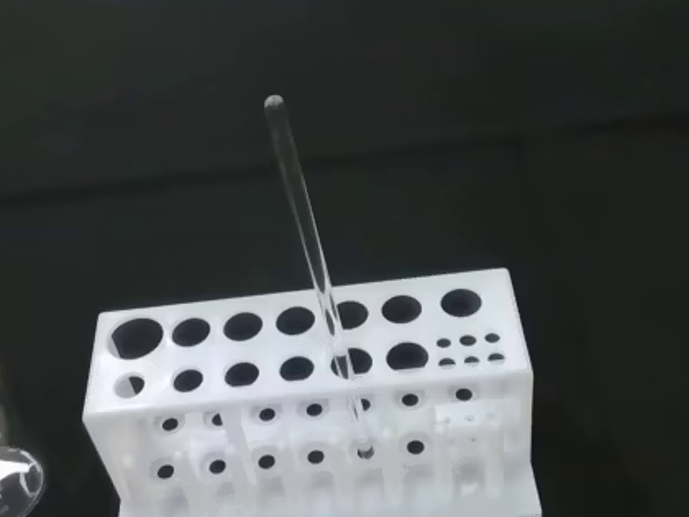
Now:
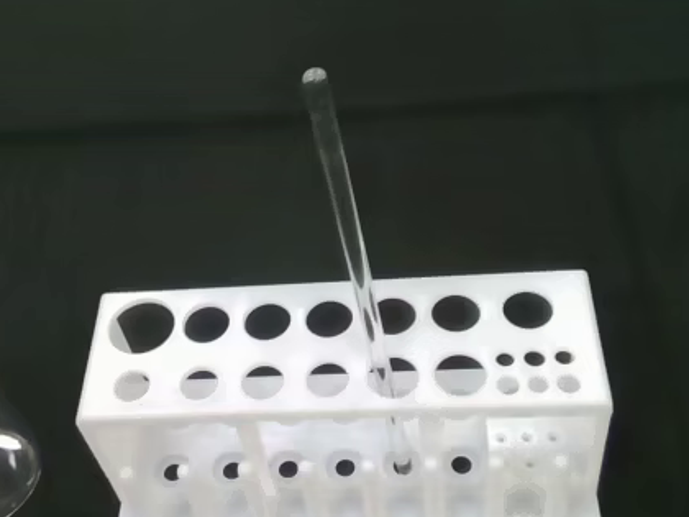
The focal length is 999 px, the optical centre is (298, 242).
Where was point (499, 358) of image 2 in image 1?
[439, 342]
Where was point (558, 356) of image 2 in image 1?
[487, 337]
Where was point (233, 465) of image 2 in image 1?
[219, 461]
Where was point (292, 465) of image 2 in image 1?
[270, 458]
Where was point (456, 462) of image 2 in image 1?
[411, 445]
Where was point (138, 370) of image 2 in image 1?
[134, 372]
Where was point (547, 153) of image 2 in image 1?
[477, 187]
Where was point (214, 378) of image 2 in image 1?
[199, 375]
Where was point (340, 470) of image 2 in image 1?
[312, 459]
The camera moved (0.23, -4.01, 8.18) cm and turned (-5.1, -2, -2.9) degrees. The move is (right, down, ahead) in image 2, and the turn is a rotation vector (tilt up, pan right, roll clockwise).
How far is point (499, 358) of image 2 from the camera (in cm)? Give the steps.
Same point in image 1: (439, 342)
Lens distortion: small
Without the rotation = (439, 342) rotated by (5.1, 2, 2.9) degrees = (471, 261)
Disparity in y = 261 - 358 = -97 px
Pixels from centre = 261 - 242 = 19 px
Depth = (focal length * move down - pixels from centre * move ahead) / disparity = (999 * (-4.01) - 19 * 8.18) / (-97) = (-4005.99 - 155.42) / (-97) = -4161.41 / (-97) = 42.9 cm
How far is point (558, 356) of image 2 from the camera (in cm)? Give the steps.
Same point in image 1: (487, 337)
Lens distortion: small
Without the rotation = (487, 337) rotated by (5.1, 2, 2.9) degrees = (520, 259)
Disparity in y = 259 - 356 = -97 px
Pixels from centre = 259 - 242 = 17 px
Depth = (focal length * move down - pixels from centre * move ahead) / disparity = (999 * (-4.01) - 17 * 8.18) / (-97) = (-4005.99 - 139.06) / (-97) = -4145.05 / (-97) = 42.7 cm
